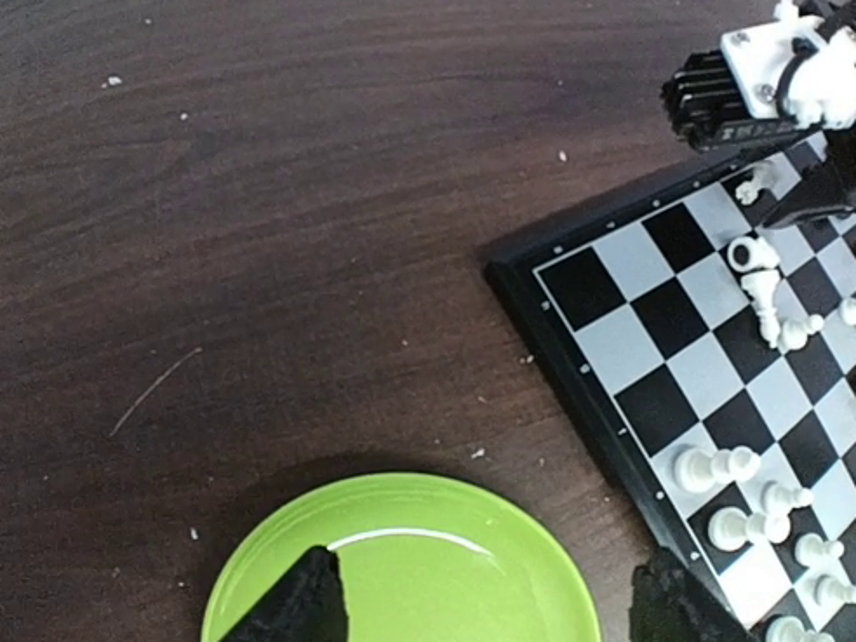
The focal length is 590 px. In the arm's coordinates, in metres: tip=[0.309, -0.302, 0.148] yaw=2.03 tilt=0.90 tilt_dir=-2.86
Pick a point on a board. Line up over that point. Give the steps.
Board: at (625, 300)
Spot straight below the gripper: (417, 557)
Gap right in the image ~ 0.087 m
Gap up in the image ~ 0.111 m
Image right, in the arm's axes = (cos(yaw), sin(yaw)) = (cos(2.03), sin(2.03)) = (-0.443, 0.896)
Image up, in the arm's axes = (-sin(yaw), cos(yaw)) = (-0.896, -0.443)
Move = gap right * image right + gap up * image up = 0.087 * (-0.443, 0.896) + 0.111 * (-0.896, -0.443) = (-0.138, 0.029) m
Goal = tip + move = (0.309, -0.302) + (-0.138, 0.029) = (0.171, -0.273) m
Distance to move = sqrt((-0.138)**2 + 0.029**2) = 0.141 m
Lined up before the move (within 0.02 m)? 0.141 >= 0.02, so no
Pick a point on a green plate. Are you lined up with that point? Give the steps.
Green plate: at (461, 587)
Spot straight below the gripper: (417, 557)
Gap right in the image ~ 0.017 m
Gap up in the image ~ -0.012 m
Image right, in the arm's axes = (cos(yaw), sin(yaw)) = (cos(2.03), sin(2.03)) = (-0.443, 0.896)
Image up, in the arm's axes = (-sin(yaw), cos(yaw)) = (-0.896, -0.443)
Move = gap right * image right + gap up * image up = 0.017 * (-0.443, 0.896) + (-0.012) * (-0.896, -0.443) = (0.003, 0.021) m
Goal = tip + move = (0.309, -0.302) + (0.003, 0.021) = (0.312, -0.281) m
Distance to move = sqrt(0.003**2 + 0.021**2) = 0.021 m
Lined up (within 0.02 m)? 0.021 >= 0.02, so no
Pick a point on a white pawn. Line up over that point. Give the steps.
White pawn: at (698, 470)
Spot straight below the gripper: (417, 557)
Gap right in the image ~ 0.113 m
Gap up in the image ~ 0.033 m
Image right, in the arm's axes = (cos(yaw), sin(yaw)) = (cos(2.03), sin(2.03)) = (-0.443, 0.896)
Image up, in the arm's axes = (-sin(yaw), cos(yaw)) = (-0.896, -0.443)
Move = gap right * image right + gap up * image up = 0.113 * (-0.443, 0.896) + 0.033 * (-0.896, -0.443) = (-0.080, 0.087) m
Goal = tip + move = (0.309, -0.302) + (-0.080, 0.087) = (0.229, -0.215) m
Distance to move = sqrt((-0.080)**2 + 0.087**2) = 0.118 m
Lined up before the move (within 0.02 m)? 0.118 >= 0.02, so no
